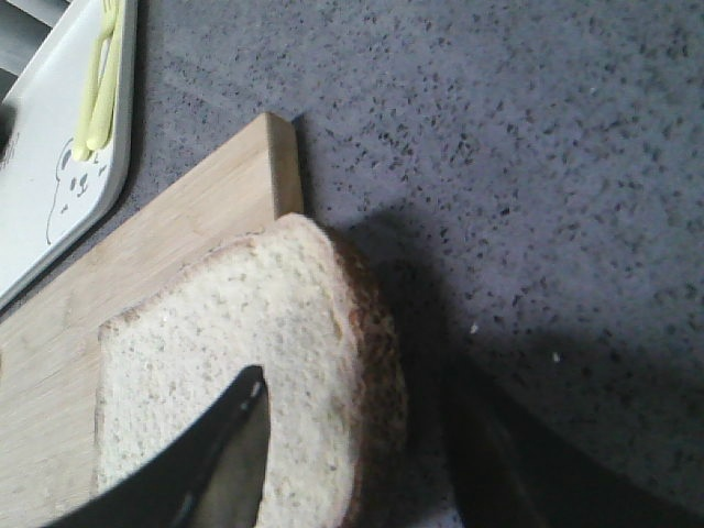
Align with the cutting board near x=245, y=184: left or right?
From what I can see, left.
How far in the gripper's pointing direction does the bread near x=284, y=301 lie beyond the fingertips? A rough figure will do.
About 5 cm along the axis.
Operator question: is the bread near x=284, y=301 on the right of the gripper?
No
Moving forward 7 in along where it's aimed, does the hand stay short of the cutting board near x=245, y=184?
No
